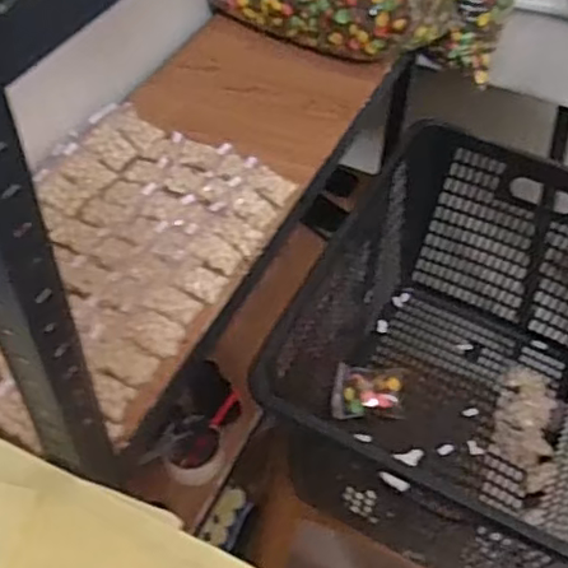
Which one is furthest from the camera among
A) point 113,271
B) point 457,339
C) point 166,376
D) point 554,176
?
point 457,339

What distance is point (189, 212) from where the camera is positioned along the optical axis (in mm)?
832

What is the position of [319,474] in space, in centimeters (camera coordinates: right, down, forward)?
(4.9, 26.7, 106.3)

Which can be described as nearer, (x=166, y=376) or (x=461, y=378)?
(x=166, y=376)

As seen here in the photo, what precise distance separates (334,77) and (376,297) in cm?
36.7

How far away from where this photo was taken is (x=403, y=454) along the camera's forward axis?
3.487 ft

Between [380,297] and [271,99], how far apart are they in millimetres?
381

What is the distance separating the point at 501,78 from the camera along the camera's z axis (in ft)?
3.94

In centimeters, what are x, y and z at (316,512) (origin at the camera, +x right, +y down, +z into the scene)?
(4.5, 31.8, 105.7)

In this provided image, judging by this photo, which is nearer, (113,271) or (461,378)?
(113,271)

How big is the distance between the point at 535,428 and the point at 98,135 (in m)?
0.72

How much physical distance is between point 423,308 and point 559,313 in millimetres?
209

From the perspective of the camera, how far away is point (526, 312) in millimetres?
1199

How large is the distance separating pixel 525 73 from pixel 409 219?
32.3 cm

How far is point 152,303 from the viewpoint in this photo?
2.442ft

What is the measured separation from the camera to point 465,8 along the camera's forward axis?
3.589 ft

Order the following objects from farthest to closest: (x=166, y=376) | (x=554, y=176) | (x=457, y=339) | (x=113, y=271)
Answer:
1. (x=457, y=339)
2. (x=554, y=176)
3. (x=113, y=271)
4. (x=166, y=376)

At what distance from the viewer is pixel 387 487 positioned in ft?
3.38

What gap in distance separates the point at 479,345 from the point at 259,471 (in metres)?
0.42

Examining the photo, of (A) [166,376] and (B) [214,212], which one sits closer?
(A) [166,376]

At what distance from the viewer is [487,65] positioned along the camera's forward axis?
3.879 ft

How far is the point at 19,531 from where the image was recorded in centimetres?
58.5

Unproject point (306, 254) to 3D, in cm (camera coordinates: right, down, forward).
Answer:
(3.5, -4.8, 116.2)
